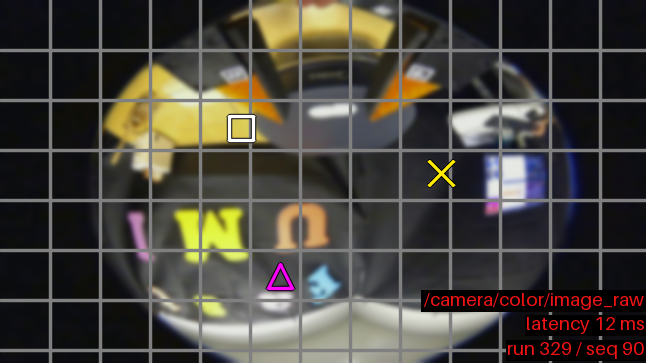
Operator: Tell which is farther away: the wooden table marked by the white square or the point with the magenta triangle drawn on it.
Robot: point with the magenta triangle drawn on it
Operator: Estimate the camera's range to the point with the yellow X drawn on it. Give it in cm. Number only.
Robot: 72.2
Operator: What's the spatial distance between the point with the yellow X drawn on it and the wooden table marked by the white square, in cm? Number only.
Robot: 100.1
